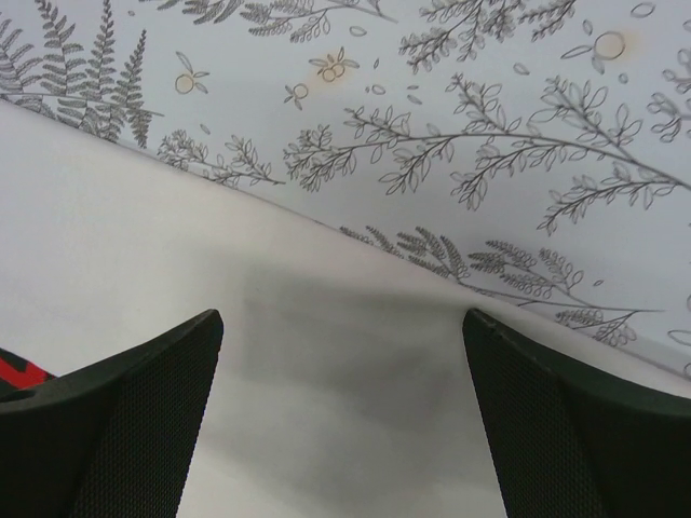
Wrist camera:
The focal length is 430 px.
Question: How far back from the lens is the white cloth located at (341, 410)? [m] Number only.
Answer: 0.168

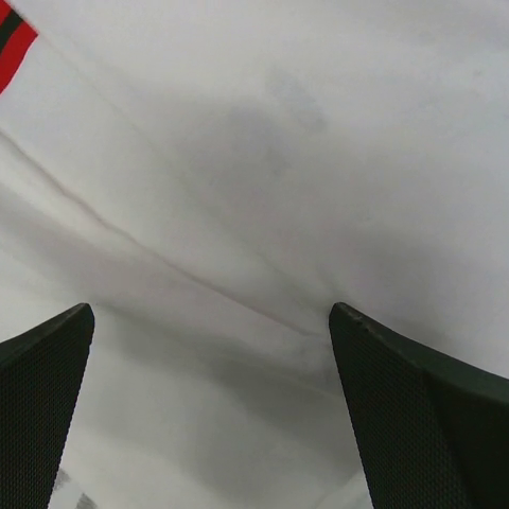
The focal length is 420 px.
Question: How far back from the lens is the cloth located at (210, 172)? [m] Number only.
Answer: 0.159

